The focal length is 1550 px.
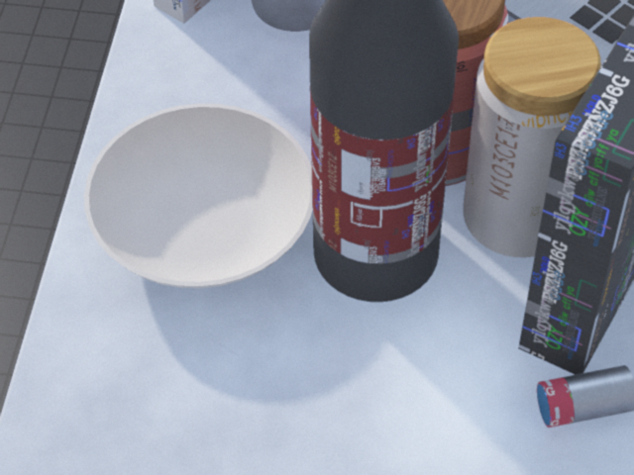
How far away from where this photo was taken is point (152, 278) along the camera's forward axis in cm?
88.5

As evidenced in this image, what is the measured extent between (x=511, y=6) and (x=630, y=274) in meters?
0.236

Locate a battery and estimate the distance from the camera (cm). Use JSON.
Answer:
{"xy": [585, 396], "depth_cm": 84.7}

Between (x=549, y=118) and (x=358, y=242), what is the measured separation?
0.128m

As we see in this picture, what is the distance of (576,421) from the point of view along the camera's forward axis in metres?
0.853

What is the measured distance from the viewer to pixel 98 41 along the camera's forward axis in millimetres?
2271

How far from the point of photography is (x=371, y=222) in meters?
0.850

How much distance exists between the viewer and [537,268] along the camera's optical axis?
82.6cm

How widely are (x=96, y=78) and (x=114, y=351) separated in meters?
1.379

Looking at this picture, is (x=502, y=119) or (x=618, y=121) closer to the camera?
(x=618, y=121)

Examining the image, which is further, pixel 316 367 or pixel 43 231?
pixel 43 231

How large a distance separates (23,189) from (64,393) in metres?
1.266

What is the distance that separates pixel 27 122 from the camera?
218.1 centimetres

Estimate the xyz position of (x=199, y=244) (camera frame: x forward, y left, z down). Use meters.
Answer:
(0.935, 0.071, 0.004)

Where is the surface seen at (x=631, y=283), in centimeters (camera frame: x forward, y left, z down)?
(91.4, -18.5, 2.7)

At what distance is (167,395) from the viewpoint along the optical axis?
2.882 ft

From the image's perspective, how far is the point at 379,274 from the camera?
2.923ft

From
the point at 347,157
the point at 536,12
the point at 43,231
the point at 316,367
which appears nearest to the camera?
the point at 347,157
